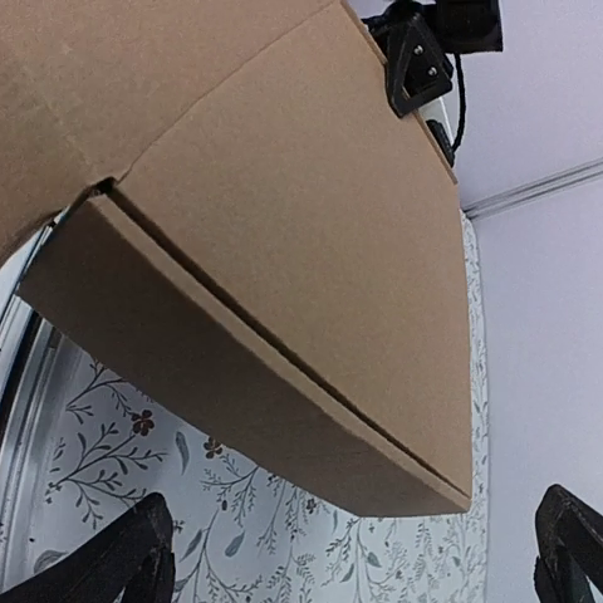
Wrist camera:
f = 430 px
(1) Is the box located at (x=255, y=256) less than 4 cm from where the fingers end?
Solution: no
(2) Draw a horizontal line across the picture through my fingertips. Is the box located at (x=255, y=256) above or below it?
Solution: above
